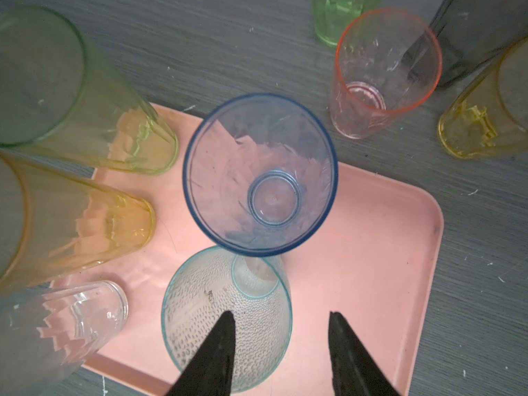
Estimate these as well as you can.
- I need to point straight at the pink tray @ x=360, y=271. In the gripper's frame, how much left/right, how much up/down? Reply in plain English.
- Move the gripper 8.5 cm right and 9.6 cm down.
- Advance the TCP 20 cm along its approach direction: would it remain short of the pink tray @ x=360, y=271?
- no
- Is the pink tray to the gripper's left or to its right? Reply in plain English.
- Right, as far as I can tell.
